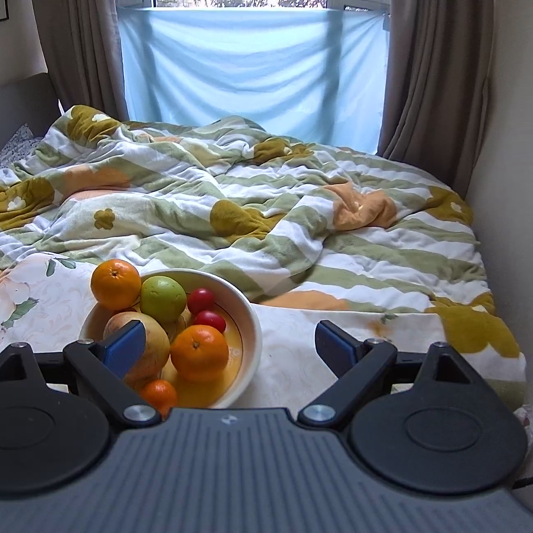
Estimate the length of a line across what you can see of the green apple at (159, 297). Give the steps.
Physical span ~ 5.5 cm
Endpoints: (141, 284), (181, 313)
Span in pixels = sqrt((181 - 141)**2 + (313 - 284)**2) = 49 px
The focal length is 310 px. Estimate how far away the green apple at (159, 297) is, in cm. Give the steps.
Distance = focal length * physical span / span in pixels = 310 * 5.5 / 49 = 34.8 cm
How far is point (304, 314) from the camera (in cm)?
37.5
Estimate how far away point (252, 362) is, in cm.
27.9
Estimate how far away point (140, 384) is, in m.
0.26
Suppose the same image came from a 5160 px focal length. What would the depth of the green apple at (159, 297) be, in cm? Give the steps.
Distance = focal length * physical span / span in pixels = 5160 * 5.5 / 49 = 579.2 cm
